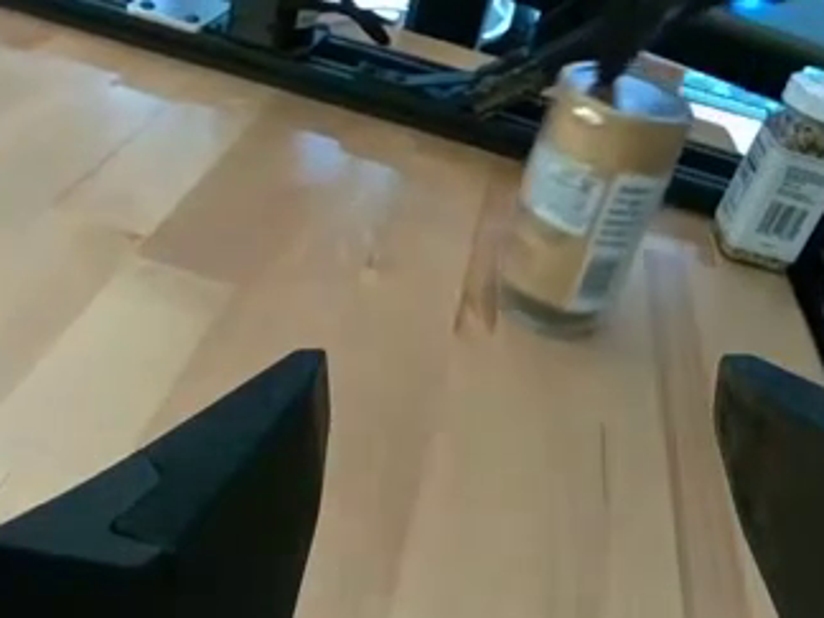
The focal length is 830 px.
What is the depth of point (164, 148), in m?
0.430
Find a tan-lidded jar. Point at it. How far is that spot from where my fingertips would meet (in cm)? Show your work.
Where the fingertips would meet: at (503, 392), depth ≈ 11.0 cm
Tan-lidded jar: at (614, 128), depth ≈ 32.6 cm
Ahead = object depth - fingertip depth = 32.6 - 11.0 = 21.6 cm
Right of the fingertips ≈ 6.4 cm
Down from the fingertips ≈ -6.6 cm
Total distance = √(ahead² + right² + down²) = √(21.6² + 6.4² + (-6.6)²) = 23.5 cm
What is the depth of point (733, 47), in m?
0.712
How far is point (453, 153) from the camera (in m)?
0.508
